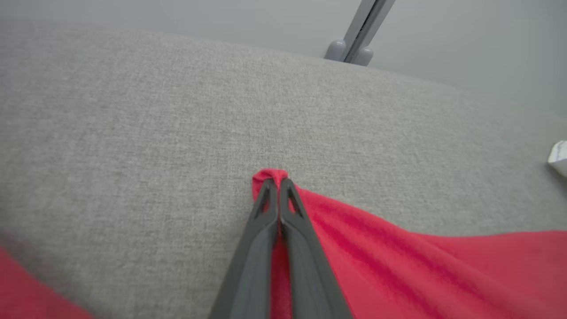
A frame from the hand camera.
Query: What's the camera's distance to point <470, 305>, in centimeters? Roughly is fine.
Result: Point <470, 305> sits about 10 centimeters away.
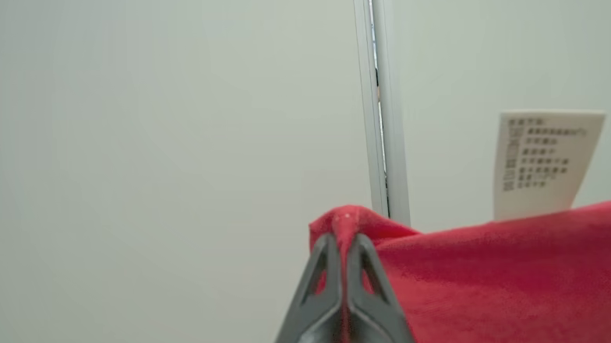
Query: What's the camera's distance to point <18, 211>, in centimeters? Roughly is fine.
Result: Point <18, 211> sits about 62 centimeters away.
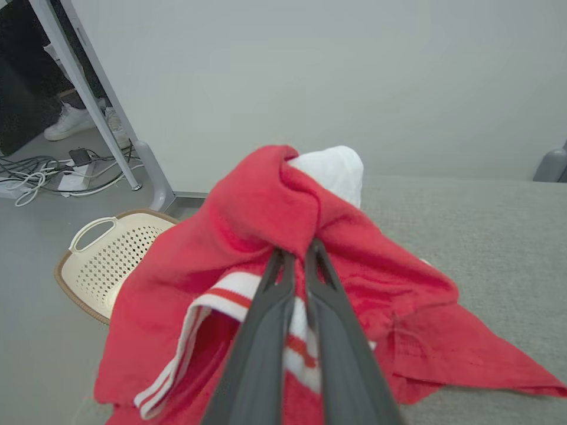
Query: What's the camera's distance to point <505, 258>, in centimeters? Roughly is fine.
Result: Point <505, 258> sits about 21 centimeters away.
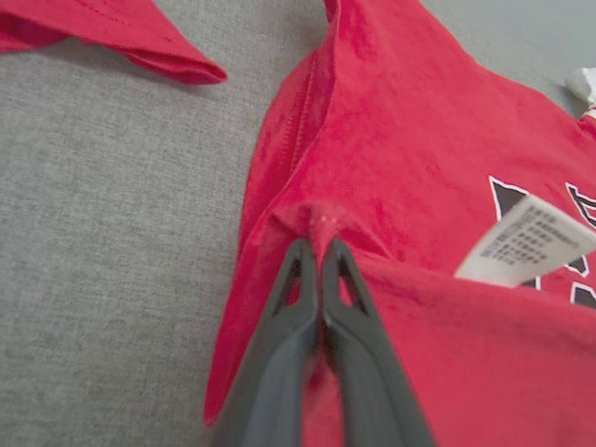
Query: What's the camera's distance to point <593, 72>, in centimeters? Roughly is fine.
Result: Point <593, 72> sits about 34 centimeters away.
